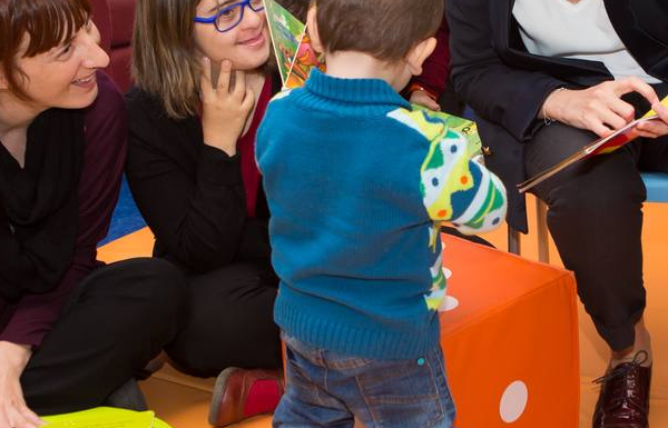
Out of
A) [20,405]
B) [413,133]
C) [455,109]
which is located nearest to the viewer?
[413,133]

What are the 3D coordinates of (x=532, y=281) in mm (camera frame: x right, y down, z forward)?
(295, 101, 2115)

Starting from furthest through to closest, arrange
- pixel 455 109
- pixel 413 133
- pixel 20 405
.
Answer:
pixel 455 109, pixel 20 405, pixel 413 133

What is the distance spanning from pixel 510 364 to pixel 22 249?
2.65ft

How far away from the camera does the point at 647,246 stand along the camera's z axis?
300cm

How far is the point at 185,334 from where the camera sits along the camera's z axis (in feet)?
7.84

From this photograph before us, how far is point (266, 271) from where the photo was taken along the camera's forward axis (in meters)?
2.46

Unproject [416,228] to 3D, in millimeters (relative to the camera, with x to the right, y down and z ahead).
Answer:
(104, 18, 1791)

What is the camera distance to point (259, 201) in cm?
247

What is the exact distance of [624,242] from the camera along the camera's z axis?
2204 millimetres

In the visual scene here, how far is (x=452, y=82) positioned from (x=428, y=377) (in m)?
0.82

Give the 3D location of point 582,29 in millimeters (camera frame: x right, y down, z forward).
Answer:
(412, -306, 2361)

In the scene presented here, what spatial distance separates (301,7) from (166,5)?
1.16 ft

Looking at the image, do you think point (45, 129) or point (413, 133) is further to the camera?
point (45, 129)

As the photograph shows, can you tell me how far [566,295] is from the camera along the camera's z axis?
213 cm

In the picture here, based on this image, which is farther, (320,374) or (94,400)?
(94,400)

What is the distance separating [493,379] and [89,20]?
32.4 inches

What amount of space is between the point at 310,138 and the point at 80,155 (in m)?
0.67

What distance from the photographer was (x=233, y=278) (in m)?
2.42

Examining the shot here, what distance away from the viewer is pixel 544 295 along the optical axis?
2095 millimetres

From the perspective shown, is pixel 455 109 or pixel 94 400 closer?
pixel 94 400

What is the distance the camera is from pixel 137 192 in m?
2.40

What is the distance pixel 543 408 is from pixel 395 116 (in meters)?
0.62
